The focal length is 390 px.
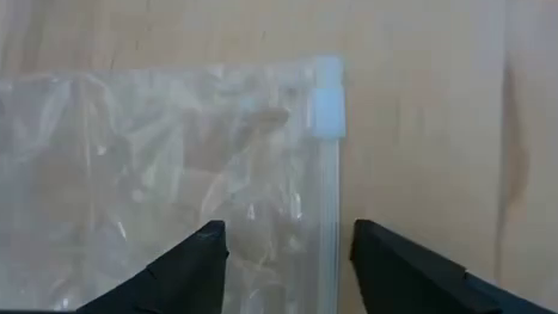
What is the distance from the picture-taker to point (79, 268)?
0.387ft

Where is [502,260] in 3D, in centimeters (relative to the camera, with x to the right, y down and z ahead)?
(6.0, 2.8, 10.8)

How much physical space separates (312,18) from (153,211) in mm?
80

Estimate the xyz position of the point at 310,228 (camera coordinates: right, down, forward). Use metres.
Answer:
(0.009, 0.021, 0.114)

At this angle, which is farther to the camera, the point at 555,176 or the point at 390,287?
the point at 555,176

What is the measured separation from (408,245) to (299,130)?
1.91 inches

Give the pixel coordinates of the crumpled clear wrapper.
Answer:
[74, 182]

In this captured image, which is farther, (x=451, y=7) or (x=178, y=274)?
(x=451, y=7)

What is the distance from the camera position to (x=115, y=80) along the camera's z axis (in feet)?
0.43

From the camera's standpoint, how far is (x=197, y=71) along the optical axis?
12.7 cm

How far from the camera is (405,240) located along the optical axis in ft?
0.30

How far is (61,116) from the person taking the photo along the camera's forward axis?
0.424 feet

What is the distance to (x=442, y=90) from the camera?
0.389 feet

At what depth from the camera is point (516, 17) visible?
12.1 centimetres

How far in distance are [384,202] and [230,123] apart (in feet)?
0.17

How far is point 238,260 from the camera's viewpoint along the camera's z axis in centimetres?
11.4

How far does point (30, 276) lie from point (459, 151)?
0.458 feet
